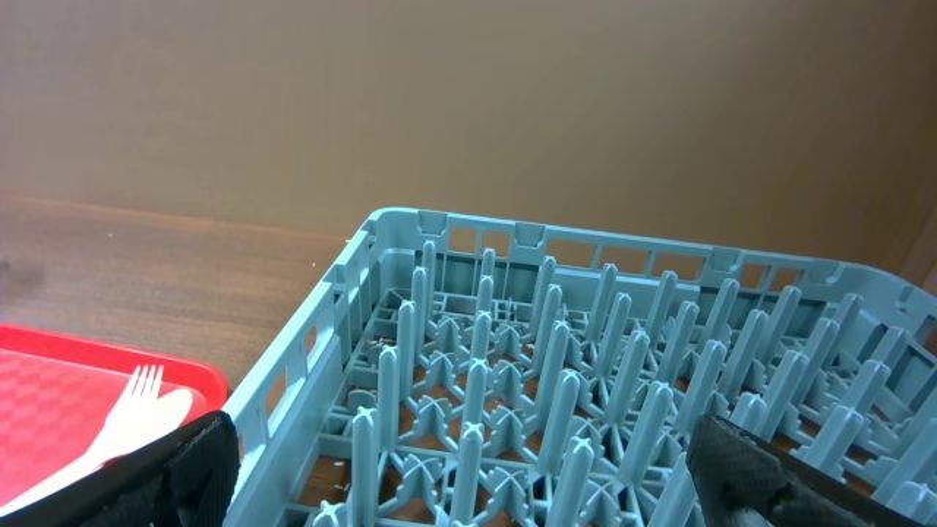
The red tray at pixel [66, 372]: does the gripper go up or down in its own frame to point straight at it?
down
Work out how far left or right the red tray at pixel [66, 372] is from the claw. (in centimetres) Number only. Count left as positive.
30.1
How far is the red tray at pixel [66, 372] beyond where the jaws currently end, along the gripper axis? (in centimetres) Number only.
21.4
